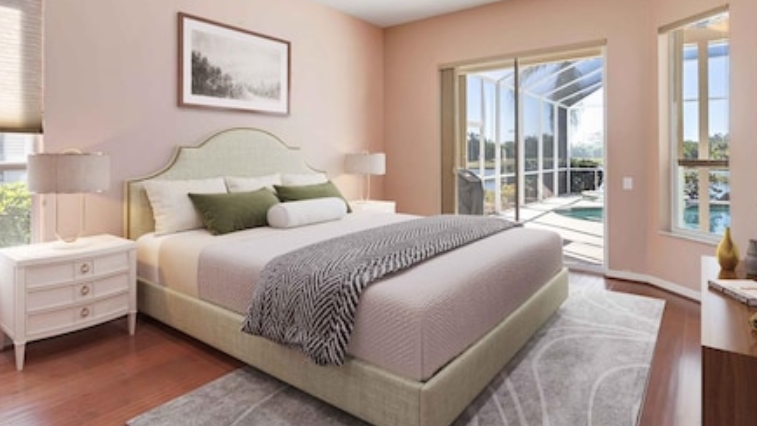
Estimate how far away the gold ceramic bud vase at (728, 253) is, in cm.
228.5
